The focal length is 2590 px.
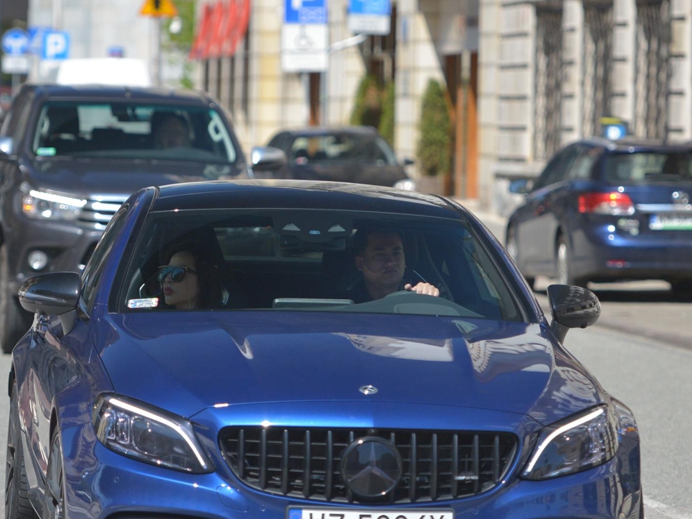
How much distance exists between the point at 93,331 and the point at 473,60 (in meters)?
38.5

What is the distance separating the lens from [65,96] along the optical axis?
19.3 metres

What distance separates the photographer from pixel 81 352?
840cm

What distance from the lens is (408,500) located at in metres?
7.52

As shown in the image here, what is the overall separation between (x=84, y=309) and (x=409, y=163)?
2713 centimetres

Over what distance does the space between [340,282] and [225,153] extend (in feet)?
33.6

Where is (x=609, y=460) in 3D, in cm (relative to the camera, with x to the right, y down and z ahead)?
(79, 61, 777)

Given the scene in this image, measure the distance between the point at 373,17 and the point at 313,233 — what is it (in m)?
32.8

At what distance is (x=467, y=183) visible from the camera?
154 ft

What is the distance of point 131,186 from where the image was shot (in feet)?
59.4

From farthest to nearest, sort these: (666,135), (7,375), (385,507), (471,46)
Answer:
(471,46)
(666,135)
(7,375)
(385,507)

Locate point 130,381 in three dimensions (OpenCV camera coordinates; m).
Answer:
(-0.65, 0.37, 7.83)

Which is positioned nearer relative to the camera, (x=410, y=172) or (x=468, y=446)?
(x=468, y=446)

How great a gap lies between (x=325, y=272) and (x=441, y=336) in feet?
2.44

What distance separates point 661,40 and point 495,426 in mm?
30237

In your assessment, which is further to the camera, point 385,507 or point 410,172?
point 410,172

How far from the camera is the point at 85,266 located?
9.52 metres

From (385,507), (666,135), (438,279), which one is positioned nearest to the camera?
(385,507)

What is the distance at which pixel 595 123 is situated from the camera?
130ft

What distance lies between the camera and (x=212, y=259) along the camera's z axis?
8907mm

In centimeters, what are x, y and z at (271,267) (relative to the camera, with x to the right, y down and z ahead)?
(-26, 3, 893)

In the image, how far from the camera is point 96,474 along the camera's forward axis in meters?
7.68
